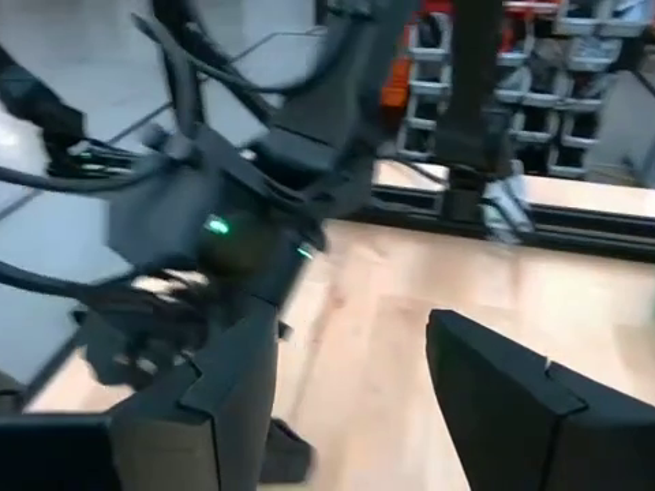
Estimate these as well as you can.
Prompt: how far away is the point at x=547, y=25 from the camera in this shot
In cm, please.
Response: 180.9

Prompt: How much distance separates the camera from the point at x=565, y=254 (cm)?
Response: 54.4

Prompt: What's the depth to the point at x=254, y=171 (cm)?
Response: 23.4

